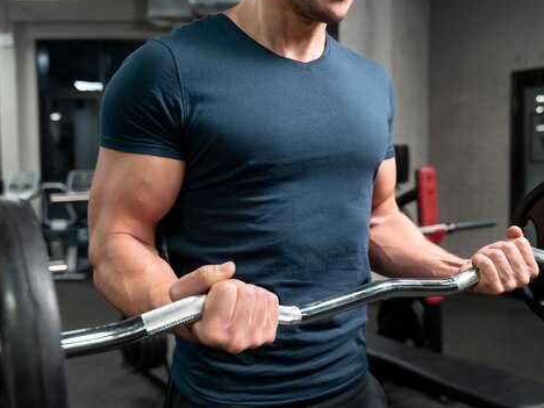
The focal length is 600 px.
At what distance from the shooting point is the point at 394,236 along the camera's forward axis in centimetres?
112

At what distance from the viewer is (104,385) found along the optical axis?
126 inches

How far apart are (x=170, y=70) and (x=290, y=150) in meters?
0.20

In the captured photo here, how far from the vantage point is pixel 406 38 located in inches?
210

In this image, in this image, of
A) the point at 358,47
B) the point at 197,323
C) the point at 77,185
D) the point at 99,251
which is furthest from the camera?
the point at 77,185

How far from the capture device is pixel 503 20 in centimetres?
496

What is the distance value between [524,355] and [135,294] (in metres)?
3.27

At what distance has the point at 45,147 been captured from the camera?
777 centimetres

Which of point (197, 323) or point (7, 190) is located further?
point (7, 190)

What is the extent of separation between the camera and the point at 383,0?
496 centimetres

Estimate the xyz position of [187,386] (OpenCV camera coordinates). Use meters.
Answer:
(-0.13, 0.28, 0.94)

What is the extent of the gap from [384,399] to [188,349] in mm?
386

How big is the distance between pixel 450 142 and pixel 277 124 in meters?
4.93

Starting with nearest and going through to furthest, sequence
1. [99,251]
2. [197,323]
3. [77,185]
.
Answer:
[197,323] → [99,251] → [77,185]

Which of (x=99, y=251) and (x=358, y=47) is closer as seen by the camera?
(x=99, y=251)

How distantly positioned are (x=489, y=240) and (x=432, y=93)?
152 cm

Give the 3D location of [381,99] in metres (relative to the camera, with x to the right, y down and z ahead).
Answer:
(0.19, -0.18, 1.04)

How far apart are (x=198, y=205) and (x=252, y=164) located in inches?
4.1

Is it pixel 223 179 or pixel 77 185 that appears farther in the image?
pixel 77 185

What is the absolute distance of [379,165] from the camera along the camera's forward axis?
1.04 meters

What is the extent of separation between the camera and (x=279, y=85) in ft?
2.96

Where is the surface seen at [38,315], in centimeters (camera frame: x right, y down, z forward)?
(-19, 9, 50)

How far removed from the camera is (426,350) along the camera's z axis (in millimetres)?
2531
